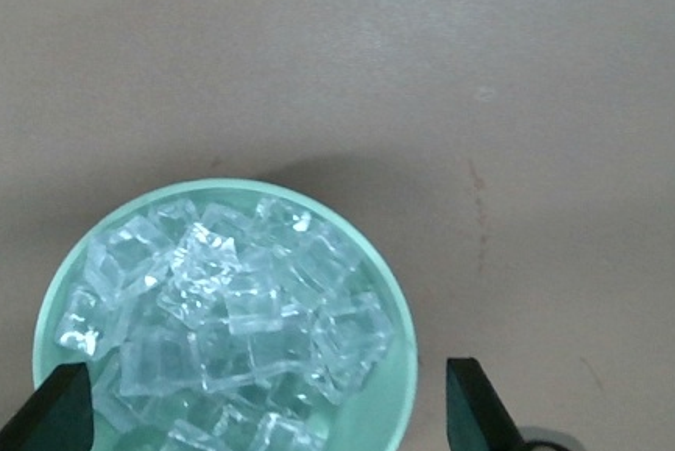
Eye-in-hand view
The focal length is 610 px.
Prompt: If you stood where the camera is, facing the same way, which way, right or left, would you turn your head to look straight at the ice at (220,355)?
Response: left

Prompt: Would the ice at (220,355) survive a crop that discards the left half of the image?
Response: no

